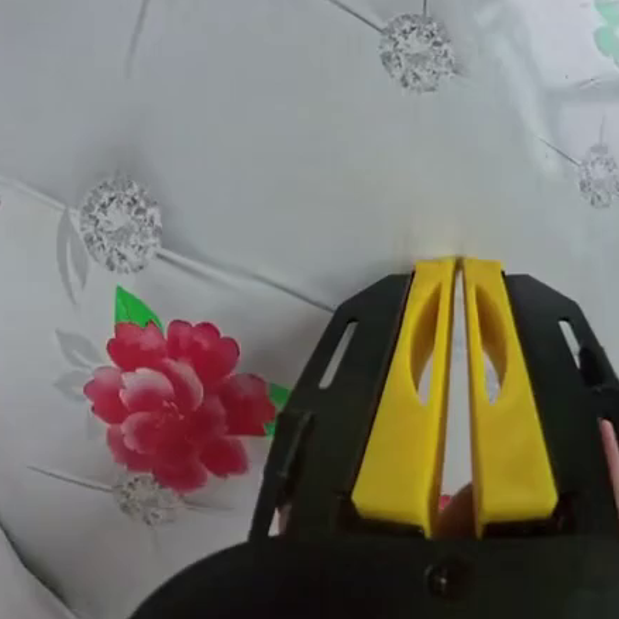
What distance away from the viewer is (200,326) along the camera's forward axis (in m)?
0.147

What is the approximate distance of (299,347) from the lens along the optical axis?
155mm

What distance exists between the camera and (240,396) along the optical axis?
0.512ft

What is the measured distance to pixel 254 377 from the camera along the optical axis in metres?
0.155

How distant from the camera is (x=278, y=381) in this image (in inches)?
6.19

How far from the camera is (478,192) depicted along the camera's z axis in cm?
15.2
